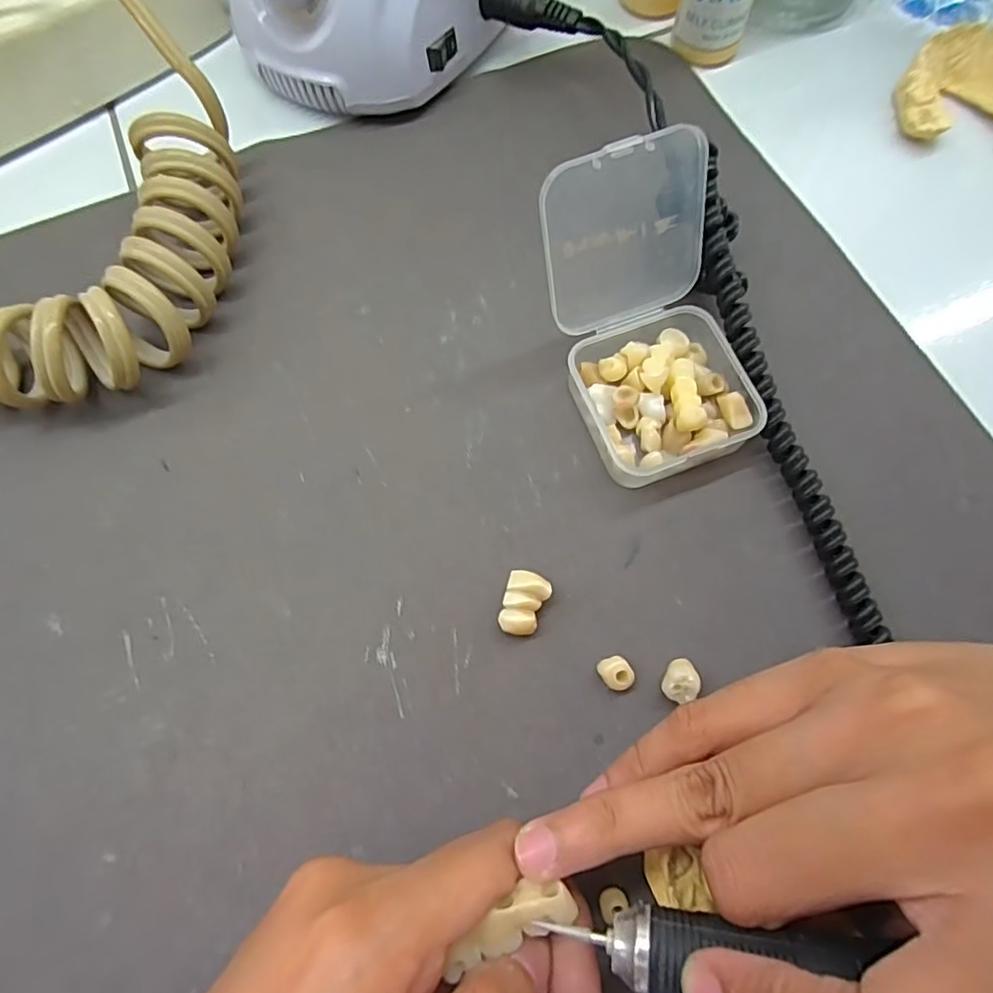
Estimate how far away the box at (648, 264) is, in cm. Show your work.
Endpoints: (612, 142), (683, 471)
Real size ≈ 11.4 cm
Apparent size = √((683 - 612)² + (471 - 142)²) = 337 px
Focal length ≈ 570 px
Depth = focal length · real size / apparent size = 570 · 11.4 / 337 = 19.3 cm
